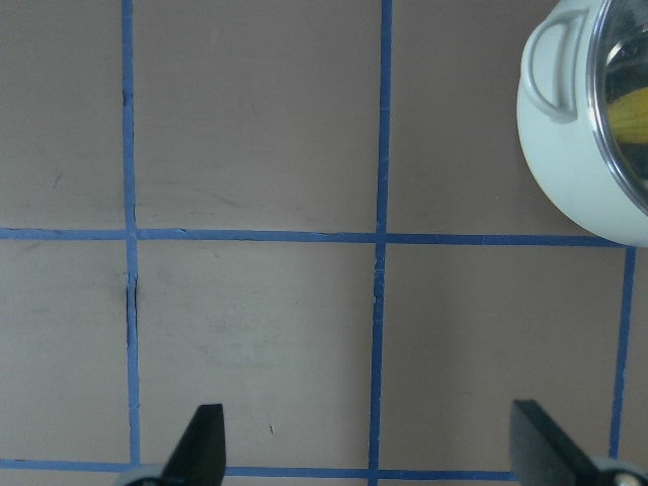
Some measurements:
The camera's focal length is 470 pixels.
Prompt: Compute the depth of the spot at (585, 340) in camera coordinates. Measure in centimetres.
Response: 45.7 centimetres.

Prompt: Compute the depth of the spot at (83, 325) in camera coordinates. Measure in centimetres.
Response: 46.1 centimetres.

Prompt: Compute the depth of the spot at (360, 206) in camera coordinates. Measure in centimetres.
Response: 44.7 centimetres.

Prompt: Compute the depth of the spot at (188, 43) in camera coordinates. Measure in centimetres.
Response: 43.4 centimetres.

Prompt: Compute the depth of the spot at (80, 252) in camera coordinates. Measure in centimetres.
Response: 45.4 centimetres.

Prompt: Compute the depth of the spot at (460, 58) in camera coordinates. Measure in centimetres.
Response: 43.3 centimetres.

